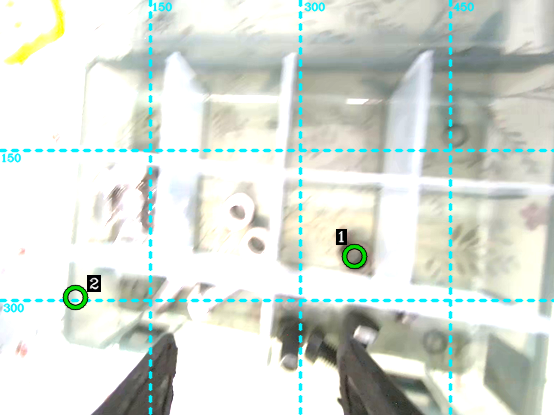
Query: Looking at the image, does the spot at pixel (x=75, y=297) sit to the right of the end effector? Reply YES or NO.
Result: NO
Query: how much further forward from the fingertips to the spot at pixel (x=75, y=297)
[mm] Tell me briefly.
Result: Around 72 mm forward.
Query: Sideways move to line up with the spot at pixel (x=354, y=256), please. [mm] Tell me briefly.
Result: Roughly 76 mm to the right.
